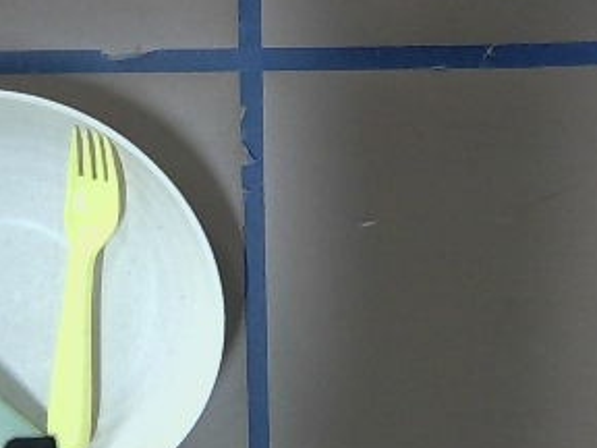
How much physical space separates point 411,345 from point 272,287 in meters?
0.07

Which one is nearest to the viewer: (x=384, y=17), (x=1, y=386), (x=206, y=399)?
(x=384, y=17)

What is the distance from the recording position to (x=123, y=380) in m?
0.45

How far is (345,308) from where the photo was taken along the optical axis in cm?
44.0

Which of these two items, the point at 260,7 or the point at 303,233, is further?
the point at 303,233

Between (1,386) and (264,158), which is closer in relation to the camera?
(264,158)

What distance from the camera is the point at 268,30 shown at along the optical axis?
40.3cm

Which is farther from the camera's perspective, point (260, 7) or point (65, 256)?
point (65, 256)

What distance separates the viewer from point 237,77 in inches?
16.14

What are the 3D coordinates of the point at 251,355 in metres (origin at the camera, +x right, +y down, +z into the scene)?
(-0.022, 0.061, 0.449)

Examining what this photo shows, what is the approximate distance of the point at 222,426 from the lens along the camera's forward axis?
18.15 inches

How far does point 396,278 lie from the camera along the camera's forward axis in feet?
1.43

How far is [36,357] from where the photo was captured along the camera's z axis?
452mm

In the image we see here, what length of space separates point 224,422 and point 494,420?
12.6 centimetres

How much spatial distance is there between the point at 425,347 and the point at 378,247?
5.3 cm

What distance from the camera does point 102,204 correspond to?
0.42 meters

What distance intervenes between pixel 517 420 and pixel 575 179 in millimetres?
117

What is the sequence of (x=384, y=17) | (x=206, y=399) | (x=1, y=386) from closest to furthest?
(x=384, y=17), (x=206, y=399), (x=1, y=386)

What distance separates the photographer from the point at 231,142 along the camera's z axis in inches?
16.48

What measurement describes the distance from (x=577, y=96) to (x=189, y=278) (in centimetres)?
18.3

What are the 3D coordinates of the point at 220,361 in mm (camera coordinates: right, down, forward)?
(-36, 64, 451)

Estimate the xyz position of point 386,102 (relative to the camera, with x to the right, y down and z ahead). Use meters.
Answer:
(0.037, -0.051, 0.410)

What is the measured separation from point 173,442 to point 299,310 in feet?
0.27
